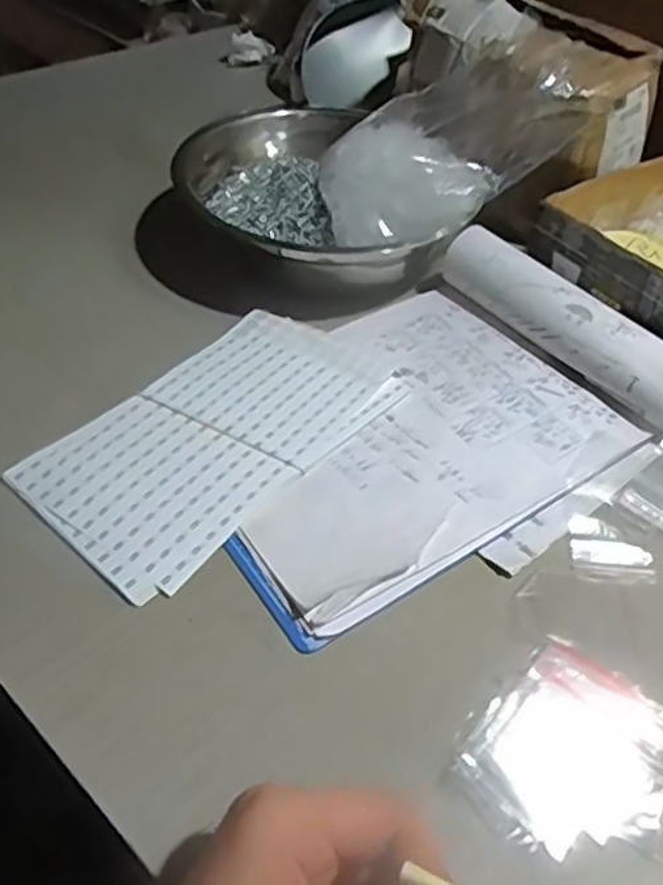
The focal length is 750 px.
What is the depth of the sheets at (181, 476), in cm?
47.4
